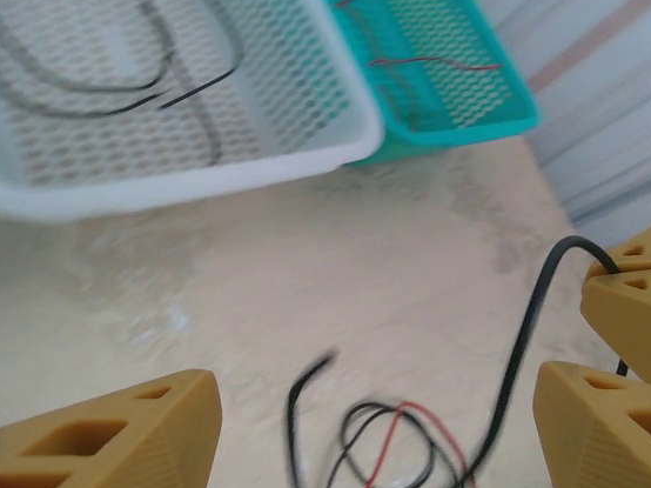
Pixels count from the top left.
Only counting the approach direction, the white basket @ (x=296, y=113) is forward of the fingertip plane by 13 inches.
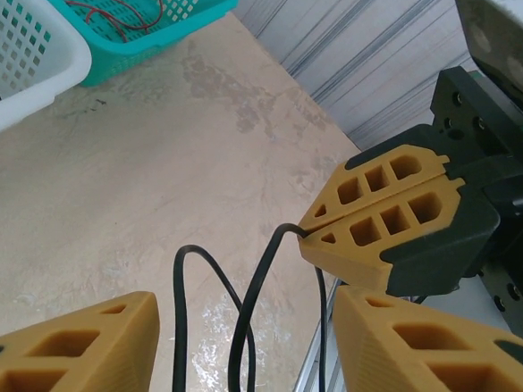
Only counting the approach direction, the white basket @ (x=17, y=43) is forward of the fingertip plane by 10 inches.
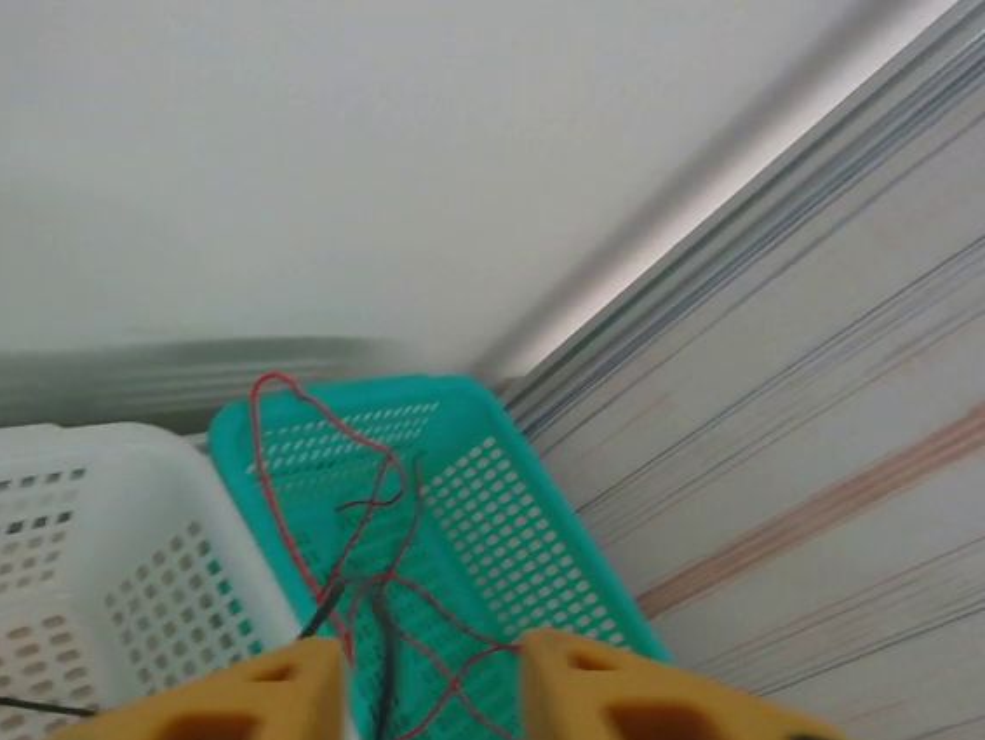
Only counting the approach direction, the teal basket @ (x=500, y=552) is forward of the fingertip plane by 14 inches.
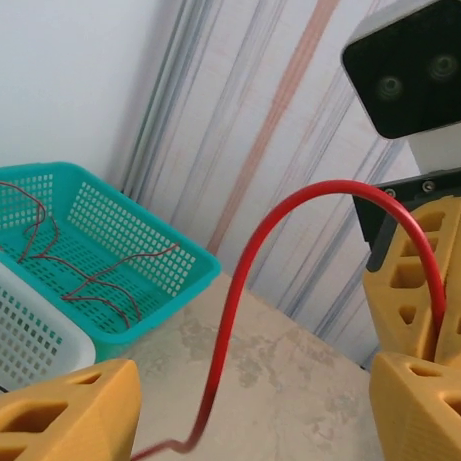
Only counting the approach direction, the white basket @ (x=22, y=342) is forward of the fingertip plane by 10 inches.
